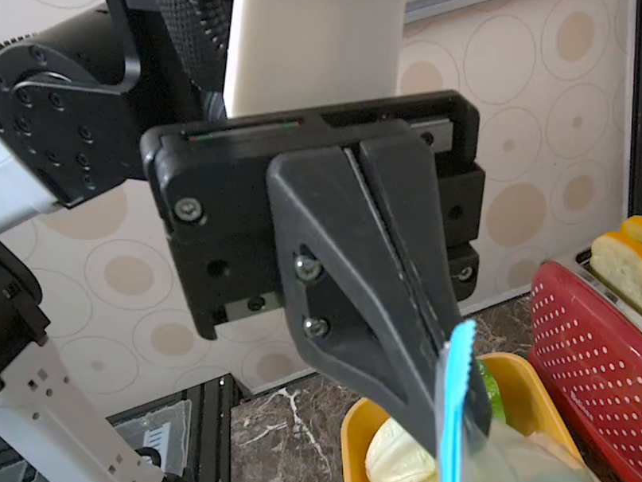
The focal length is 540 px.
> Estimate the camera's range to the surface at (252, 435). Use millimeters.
~782 mm
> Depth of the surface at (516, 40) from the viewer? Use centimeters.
~71.5 cm
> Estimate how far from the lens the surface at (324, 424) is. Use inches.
~29.5 in
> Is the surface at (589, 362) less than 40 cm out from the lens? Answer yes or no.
no
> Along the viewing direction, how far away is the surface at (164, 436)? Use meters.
~0.842 m
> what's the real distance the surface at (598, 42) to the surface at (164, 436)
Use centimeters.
~82.1 cm
